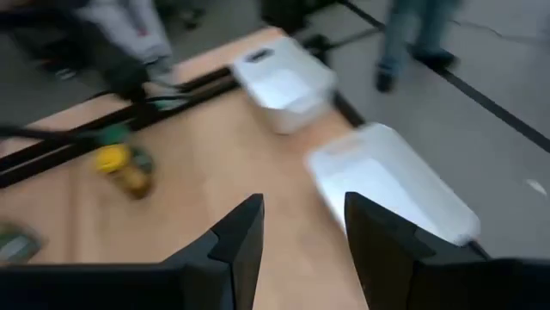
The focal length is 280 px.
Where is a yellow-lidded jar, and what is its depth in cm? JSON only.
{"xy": [115, 164], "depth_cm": 43.5}
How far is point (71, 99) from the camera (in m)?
2.135
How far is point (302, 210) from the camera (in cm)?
45.1
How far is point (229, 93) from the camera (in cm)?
64.6
